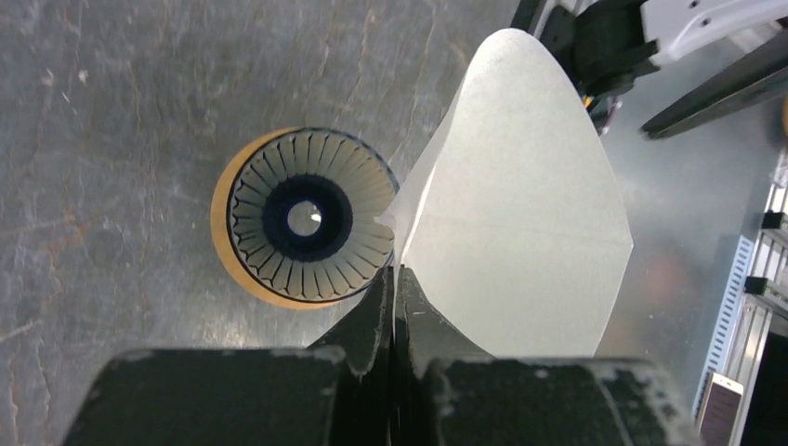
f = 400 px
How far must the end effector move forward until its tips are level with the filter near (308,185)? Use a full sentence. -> Along the tool axis, the filter near (308,185) sits beyond the tool tip by 11.1cm.
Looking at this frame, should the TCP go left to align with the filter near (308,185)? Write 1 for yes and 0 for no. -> 1
